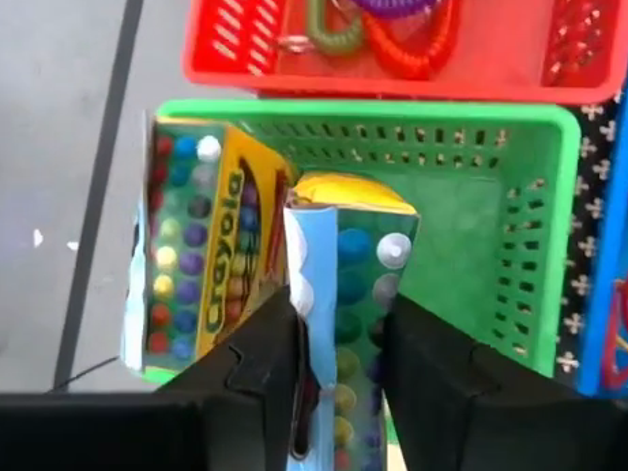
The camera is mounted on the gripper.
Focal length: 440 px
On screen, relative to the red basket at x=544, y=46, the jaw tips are lower.
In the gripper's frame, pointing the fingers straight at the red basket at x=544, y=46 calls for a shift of 0.094 meters right and 0.067 meters up.
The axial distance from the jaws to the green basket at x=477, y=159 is 0.078 meters.
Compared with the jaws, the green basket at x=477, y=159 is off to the right.
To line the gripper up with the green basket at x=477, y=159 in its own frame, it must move 0.023 meters up.
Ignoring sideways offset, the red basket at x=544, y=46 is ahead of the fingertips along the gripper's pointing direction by 0.105 meters.
